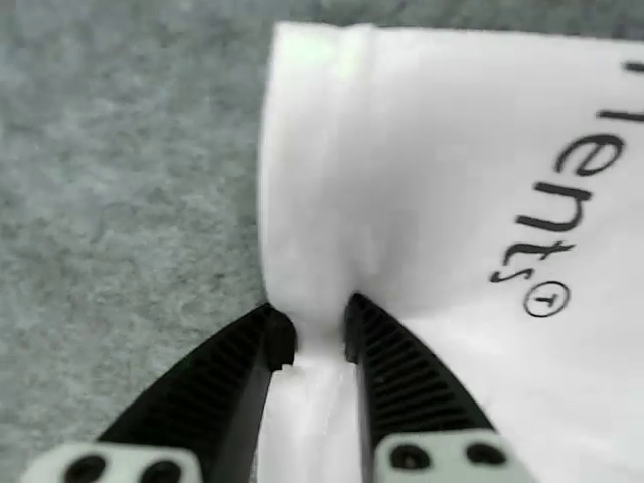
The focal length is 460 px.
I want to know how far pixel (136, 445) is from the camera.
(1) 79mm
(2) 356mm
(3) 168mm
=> 1
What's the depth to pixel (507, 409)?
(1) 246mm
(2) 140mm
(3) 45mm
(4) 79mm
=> 2
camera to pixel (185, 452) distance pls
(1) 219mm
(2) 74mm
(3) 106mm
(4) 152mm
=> 2
